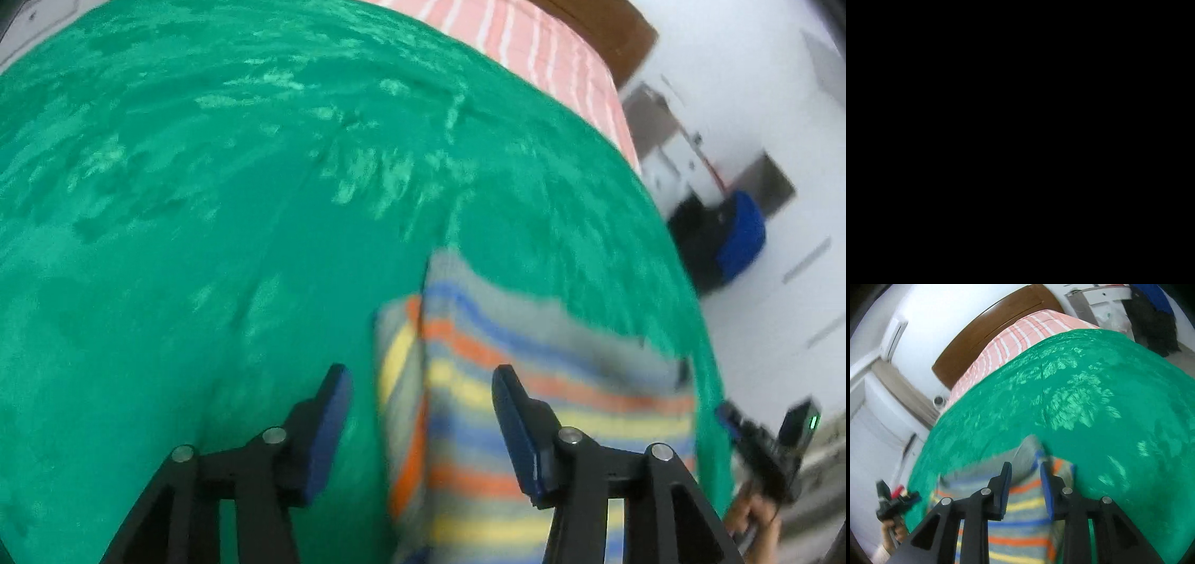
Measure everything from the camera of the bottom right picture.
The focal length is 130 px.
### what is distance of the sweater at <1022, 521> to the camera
13.8 cm

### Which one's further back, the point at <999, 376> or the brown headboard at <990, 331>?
the brown headboard at <990, 331>

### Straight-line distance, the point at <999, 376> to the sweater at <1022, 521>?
63.9 cm

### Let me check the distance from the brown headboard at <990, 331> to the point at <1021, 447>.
148.1 cm

